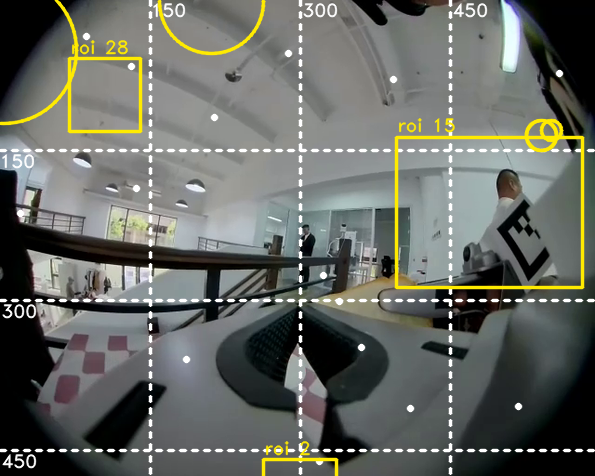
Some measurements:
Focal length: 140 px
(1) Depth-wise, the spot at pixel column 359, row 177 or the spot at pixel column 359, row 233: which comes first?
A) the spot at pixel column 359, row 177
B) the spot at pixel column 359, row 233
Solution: A
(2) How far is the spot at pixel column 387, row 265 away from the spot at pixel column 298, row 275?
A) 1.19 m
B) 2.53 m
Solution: B
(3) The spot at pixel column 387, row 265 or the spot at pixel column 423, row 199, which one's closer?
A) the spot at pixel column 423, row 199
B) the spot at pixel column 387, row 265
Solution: A
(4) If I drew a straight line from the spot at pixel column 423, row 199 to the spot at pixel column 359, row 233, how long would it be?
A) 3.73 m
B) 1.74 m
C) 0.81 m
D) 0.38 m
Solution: B
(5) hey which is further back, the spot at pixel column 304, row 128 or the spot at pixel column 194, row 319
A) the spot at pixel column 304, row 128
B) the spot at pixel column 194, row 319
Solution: A
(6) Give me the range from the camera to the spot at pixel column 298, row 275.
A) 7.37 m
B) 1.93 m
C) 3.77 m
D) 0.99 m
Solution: C
